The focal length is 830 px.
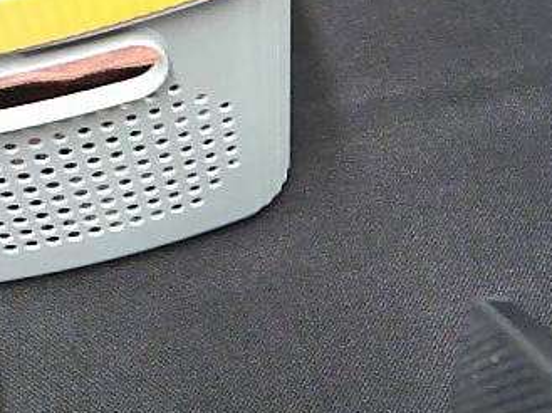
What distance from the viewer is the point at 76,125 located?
33.2cm

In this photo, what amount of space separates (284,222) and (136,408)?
0.396 ft

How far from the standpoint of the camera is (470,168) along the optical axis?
45.2cm

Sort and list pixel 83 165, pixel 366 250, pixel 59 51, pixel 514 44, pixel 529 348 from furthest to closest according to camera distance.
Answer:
pixel 514 44 > pixel 366 250 > pixel 83 165 > pixel 59 51 > pixel 529 348

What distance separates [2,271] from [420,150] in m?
0.231

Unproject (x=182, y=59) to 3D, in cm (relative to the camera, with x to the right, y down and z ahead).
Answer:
(-3.7, -5.8, 32.2)

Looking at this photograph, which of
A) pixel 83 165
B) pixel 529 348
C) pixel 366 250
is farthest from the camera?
pixel 366 250

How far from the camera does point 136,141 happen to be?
35.3 cm

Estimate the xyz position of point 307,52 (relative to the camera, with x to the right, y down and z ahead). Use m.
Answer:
(0.020, -0.095, 0.511)

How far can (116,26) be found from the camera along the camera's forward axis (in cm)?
29.0

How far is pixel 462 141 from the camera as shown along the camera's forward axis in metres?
0.463

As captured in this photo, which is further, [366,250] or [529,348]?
[366,250]

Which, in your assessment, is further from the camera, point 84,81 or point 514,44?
point 514,44

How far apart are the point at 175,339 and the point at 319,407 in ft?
0.246

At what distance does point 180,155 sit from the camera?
1.215 ft

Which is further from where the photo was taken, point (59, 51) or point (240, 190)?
point (240, 190)

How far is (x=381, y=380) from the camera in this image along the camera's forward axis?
0.385m

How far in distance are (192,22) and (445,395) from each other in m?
0.199

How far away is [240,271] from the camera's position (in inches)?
16.56

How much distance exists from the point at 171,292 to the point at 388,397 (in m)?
0.115

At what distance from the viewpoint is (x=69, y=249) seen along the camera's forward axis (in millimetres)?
405

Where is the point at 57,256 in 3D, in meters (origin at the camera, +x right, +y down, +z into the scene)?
(-0.108, 0.025, 0.408)

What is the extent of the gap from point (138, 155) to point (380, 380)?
0.149 metres
